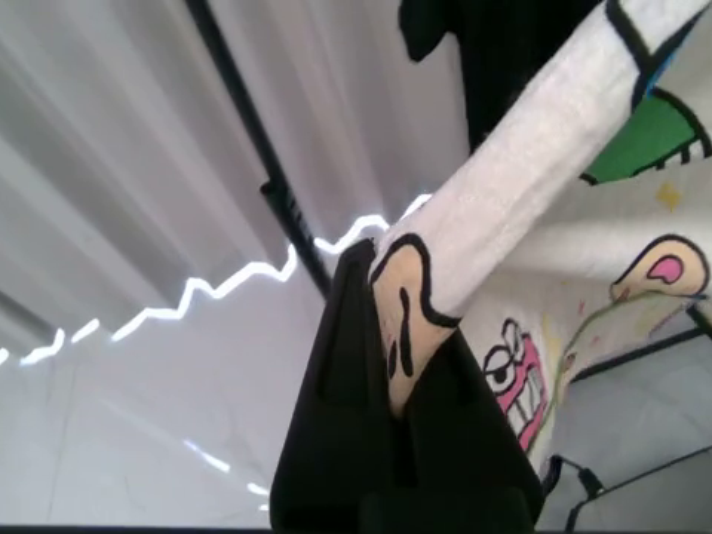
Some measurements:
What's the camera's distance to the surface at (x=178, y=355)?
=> 1.41 metres.
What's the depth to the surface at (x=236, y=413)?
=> 1.27 metres.
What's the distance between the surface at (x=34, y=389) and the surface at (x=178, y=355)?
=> 0.49 metres.
